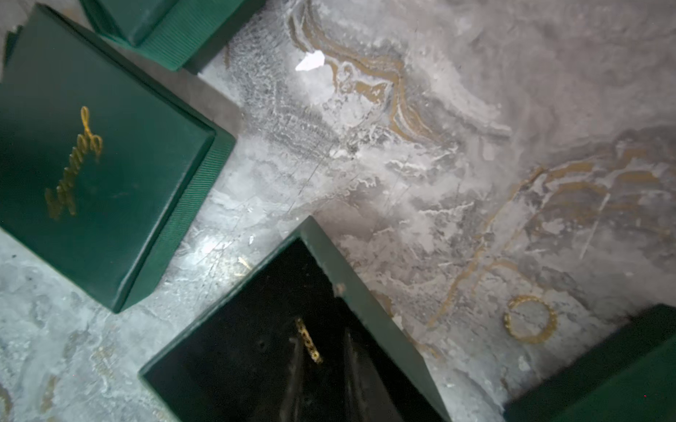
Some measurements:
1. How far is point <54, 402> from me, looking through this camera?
5.0 inches
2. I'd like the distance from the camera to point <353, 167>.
4.3 inches
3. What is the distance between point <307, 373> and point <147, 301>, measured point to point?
3.5 inches
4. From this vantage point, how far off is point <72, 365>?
4.9 inches
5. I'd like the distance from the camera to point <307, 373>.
3.8 inches
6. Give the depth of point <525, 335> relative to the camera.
4.6 inches
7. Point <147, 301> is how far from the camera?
4.7 inches
